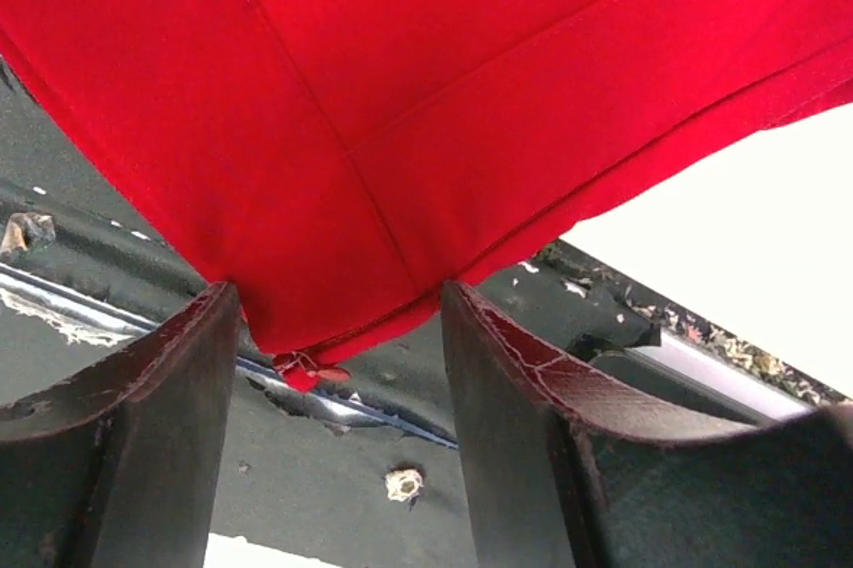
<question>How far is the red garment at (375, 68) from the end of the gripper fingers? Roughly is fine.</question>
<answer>Approximately 5 cm.</answer>
